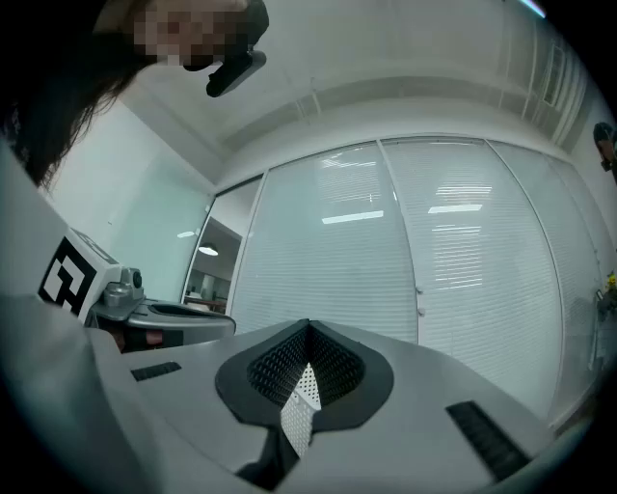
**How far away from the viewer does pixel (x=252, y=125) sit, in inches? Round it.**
Approximately 70 inches

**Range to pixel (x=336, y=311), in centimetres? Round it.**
Approximately 65 centimetres

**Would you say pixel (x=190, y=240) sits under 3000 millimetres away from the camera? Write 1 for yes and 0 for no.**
1

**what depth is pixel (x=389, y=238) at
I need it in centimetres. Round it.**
Approximately 69 centimetres

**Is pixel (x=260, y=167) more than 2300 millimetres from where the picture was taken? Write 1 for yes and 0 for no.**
0

